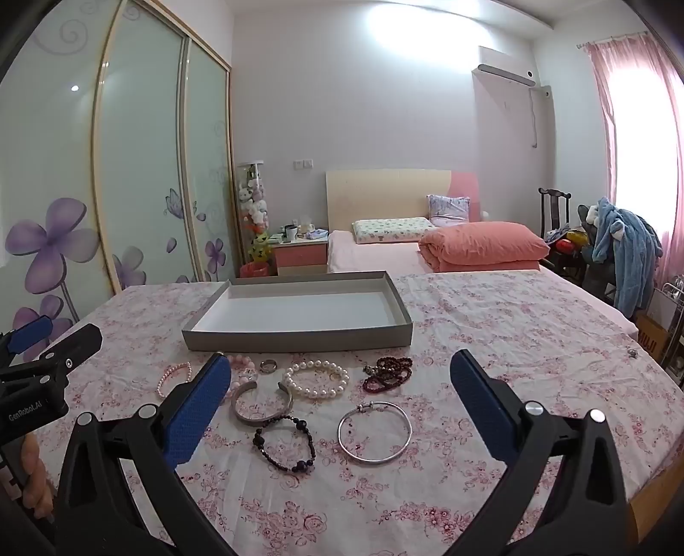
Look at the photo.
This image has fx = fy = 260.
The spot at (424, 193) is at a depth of 227.4 centimetres.
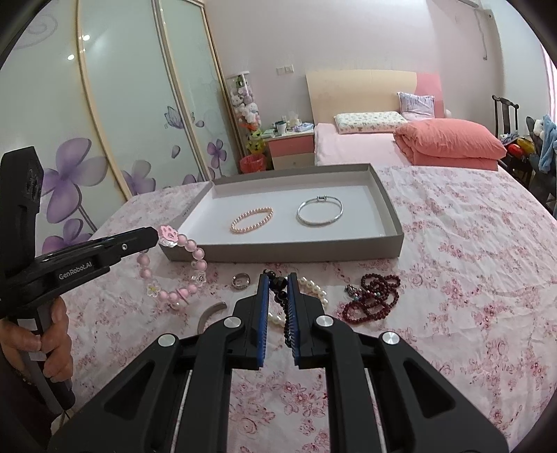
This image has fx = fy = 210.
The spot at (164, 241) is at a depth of 18.2 centimetres.
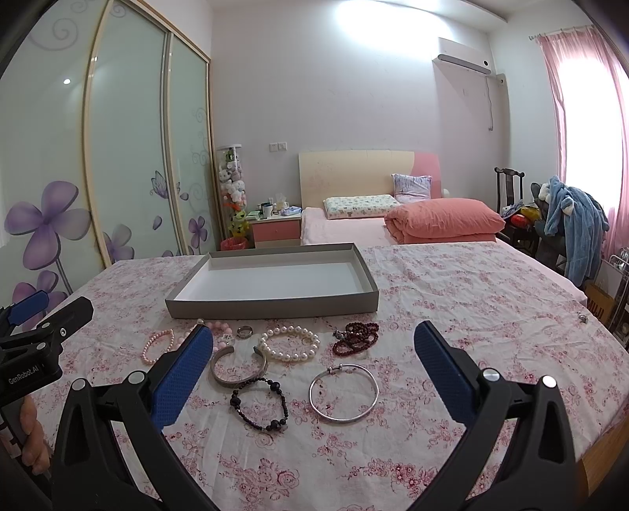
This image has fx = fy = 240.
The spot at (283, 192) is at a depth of 237.9 centimetres.
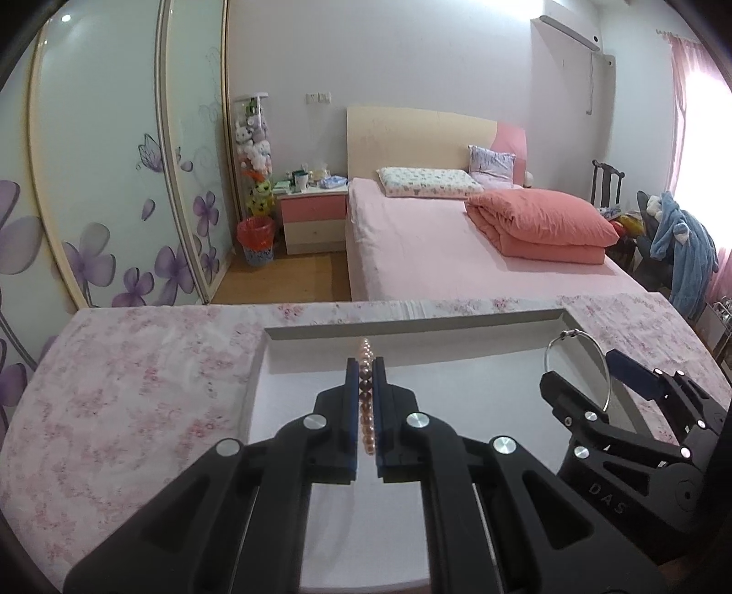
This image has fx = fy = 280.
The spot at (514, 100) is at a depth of 164.9 centimetres.
